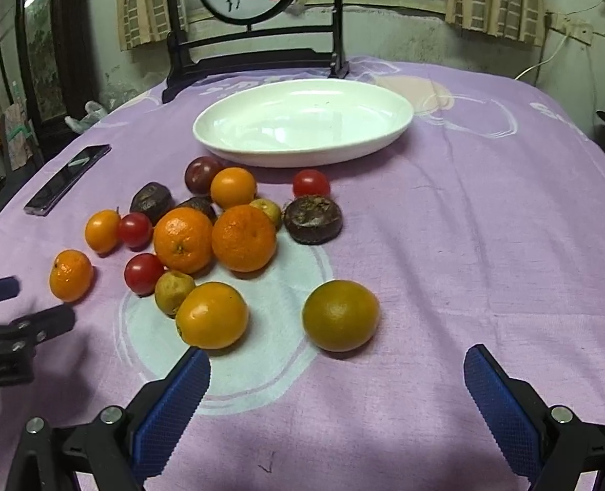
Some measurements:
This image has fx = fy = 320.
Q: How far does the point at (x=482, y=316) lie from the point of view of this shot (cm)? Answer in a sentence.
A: The picture puts the point at (x=482, y=316) at a depth of 16.8 cm.
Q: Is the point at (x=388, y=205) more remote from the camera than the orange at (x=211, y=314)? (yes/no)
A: yes
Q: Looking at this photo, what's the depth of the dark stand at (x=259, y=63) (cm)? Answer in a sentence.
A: Relative to the camera, the dark stand at (x=259, y=63) sits at a depth of 54.5 cm.
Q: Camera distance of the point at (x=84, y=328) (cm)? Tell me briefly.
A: The point at (x=84, y=328) sits 19.0 cm from the camera.
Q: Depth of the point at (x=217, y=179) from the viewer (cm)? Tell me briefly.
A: The depth at the point at (x=217, y=179) is 24.9 cm.
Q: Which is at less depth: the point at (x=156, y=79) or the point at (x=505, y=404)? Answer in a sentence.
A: Between the point at (x=156, y=79) and the point at (x=505, y=404), the one closer to the camera is the point at (x=505, y=404).
